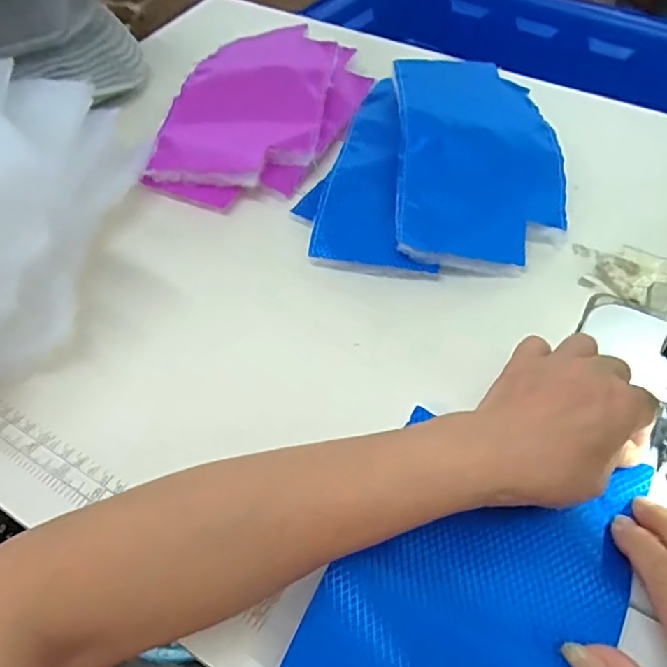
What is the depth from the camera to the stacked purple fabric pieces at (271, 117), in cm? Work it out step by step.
Edges: (305, 25), (194, 204)
Real size across the line of sight ≈ 17.9 cm
Size in pixels = √((305 − 194)² + (204 − 25)²) = 211 px
Focal length ≈ 560 px
Depth = focal length × real size / size in pixels = 560 × 17.9 / 211 = 47.5 cm
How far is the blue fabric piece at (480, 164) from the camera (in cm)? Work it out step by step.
Edges: (481, 62), (481, 269)
Real size across the line of sight ≈ 16.0 cm
Size in pixels = 269 − 62 = 207 px
Depth = focal length × real size / size in pixels = 560 × 16.0 / 207 = 43.3 cm
